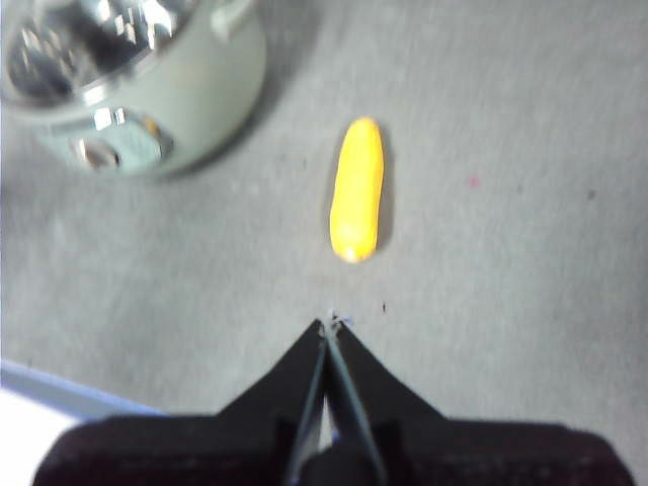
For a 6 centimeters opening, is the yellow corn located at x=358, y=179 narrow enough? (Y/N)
Y
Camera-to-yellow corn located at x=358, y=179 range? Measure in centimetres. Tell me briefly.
Looks like 38.3 centimeters.
